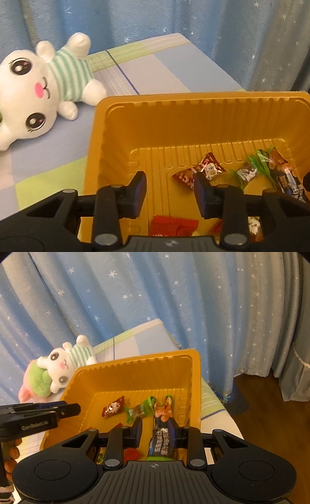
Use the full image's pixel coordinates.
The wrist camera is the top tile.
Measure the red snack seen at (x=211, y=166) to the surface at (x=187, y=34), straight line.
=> 53.6 centimeters
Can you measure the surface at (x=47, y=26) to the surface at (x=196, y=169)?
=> 41.2 centimeters
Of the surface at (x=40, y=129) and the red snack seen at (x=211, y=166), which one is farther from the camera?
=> the surface at (x=40, y=129)
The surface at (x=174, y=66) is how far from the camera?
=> 39.5 centimeters
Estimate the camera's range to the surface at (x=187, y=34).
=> 65.5 centimeters
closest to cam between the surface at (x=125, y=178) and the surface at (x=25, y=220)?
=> the surface at (x=25, y=220)
